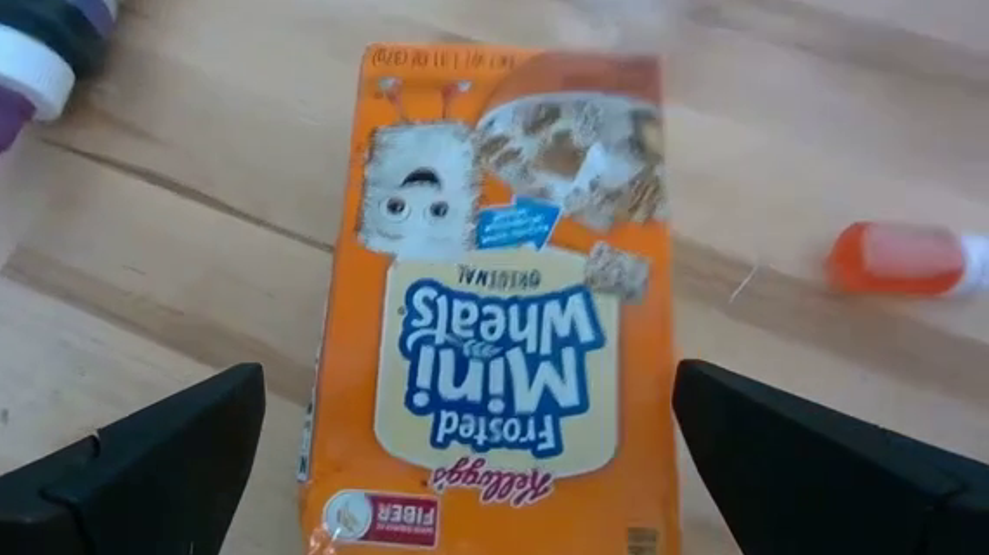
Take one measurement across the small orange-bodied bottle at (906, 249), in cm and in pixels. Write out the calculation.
True span ≈ 1.9 cm
Edge pixels: (905, 293), (908, 224)
Span in pixels = √((908 - 905)² + (293 - 224)²) = 69 px
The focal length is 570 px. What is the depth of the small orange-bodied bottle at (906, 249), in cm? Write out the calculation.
Distance = focal length × true span / span in pixels = 570 × 1.9 / 69 = 15.7 cm
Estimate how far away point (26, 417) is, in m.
0.16
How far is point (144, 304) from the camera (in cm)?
16.6
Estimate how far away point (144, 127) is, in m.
0.18
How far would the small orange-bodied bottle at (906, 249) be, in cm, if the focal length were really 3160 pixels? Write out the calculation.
Distance = focal length × true span / span in pixels = 3160 × 1.9 / 69 = 87.0 cm
